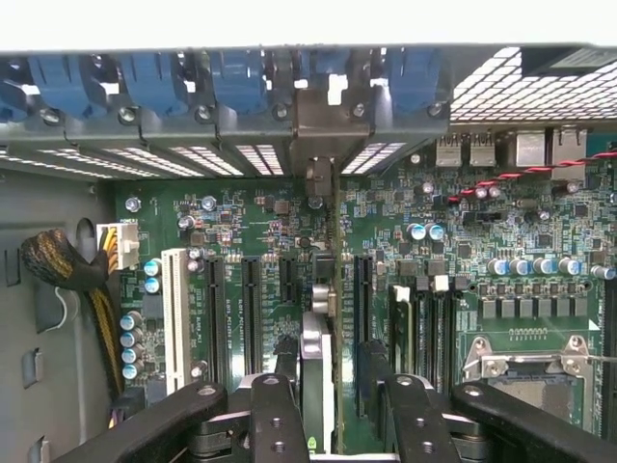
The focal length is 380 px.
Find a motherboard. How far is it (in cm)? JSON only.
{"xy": [480, 286], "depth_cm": 21.3}
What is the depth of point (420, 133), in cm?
10.2
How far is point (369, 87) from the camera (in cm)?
9.9
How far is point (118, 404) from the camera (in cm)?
19.8
